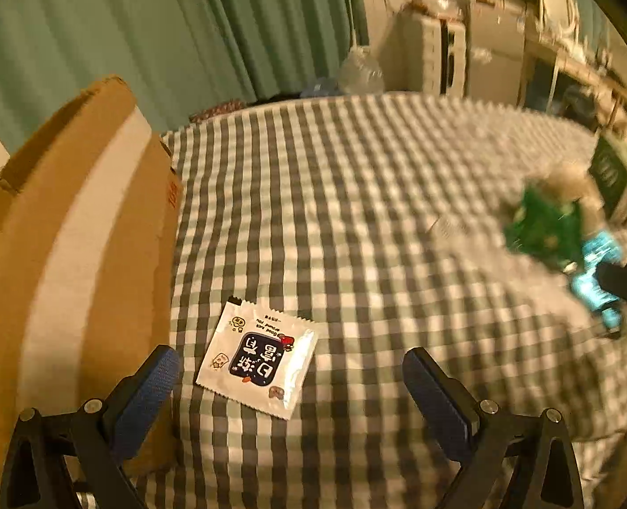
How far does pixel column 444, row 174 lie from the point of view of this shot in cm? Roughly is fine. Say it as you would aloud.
twenty-one centimetres
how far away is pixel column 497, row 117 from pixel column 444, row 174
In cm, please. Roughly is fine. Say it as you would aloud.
sixteen centimetres
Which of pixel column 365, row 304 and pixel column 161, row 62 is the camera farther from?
pixel column 161, row 62
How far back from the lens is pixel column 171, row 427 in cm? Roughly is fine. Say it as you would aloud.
twelve centimetres
